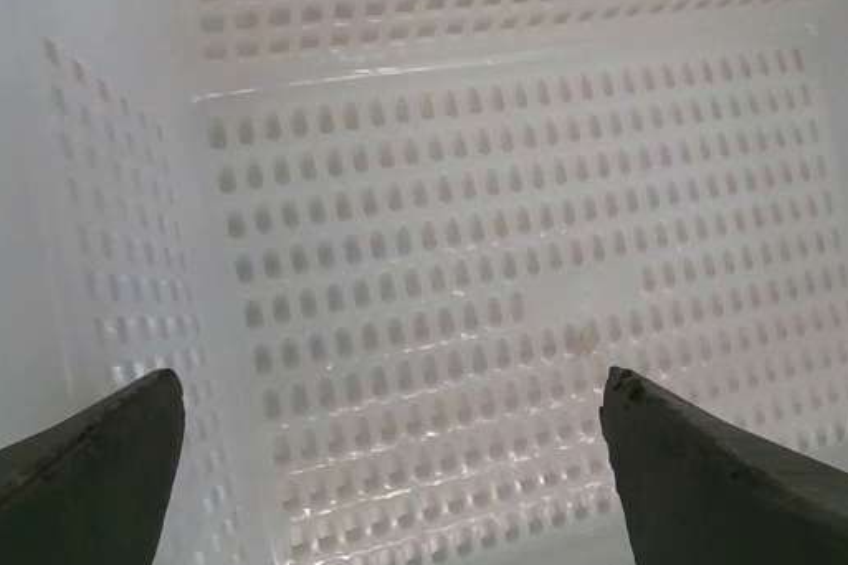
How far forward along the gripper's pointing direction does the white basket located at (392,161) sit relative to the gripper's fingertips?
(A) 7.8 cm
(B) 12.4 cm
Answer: (B) 12.4 cm
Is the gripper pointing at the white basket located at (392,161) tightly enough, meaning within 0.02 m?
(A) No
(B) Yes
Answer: (A) No
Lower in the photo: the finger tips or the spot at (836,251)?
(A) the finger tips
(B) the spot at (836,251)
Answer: (A) the finger tips
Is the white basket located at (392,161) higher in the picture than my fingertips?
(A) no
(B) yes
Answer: (B) yes
